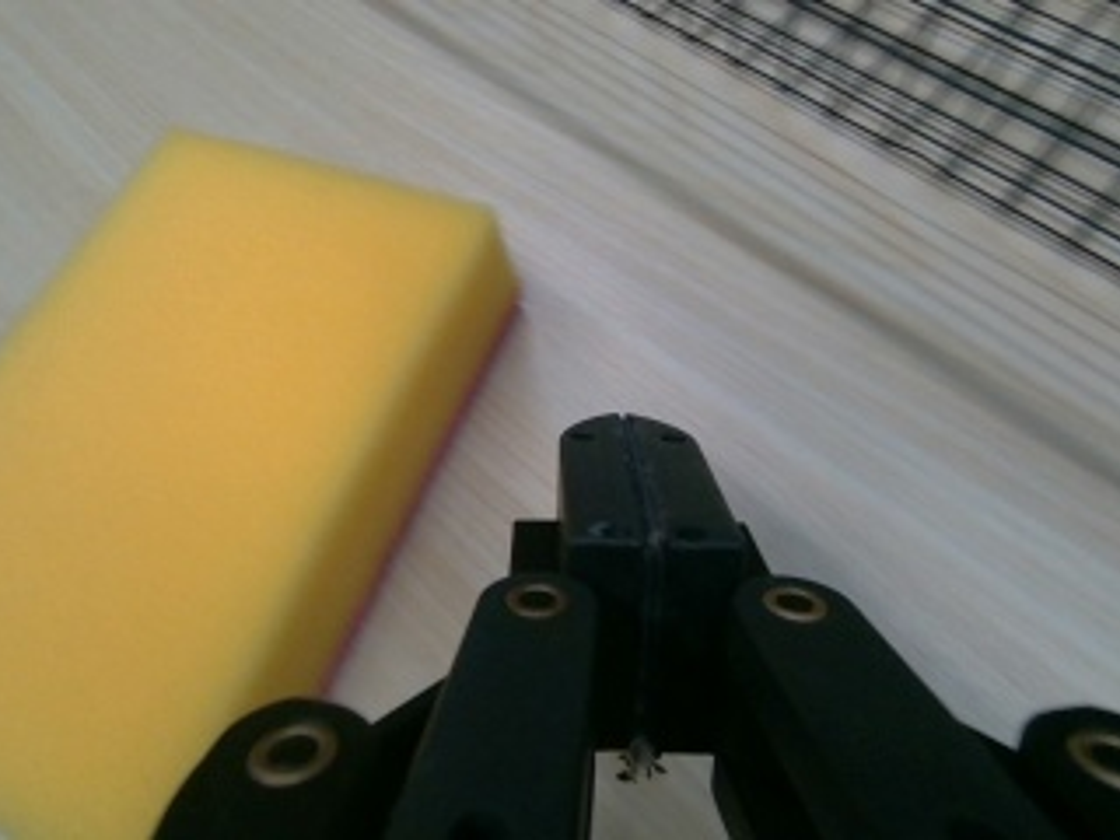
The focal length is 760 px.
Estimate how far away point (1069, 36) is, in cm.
16.5
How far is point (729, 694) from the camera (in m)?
0.072
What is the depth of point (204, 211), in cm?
13.8
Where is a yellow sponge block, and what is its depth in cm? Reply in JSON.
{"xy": [96, 582], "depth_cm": 11.2}
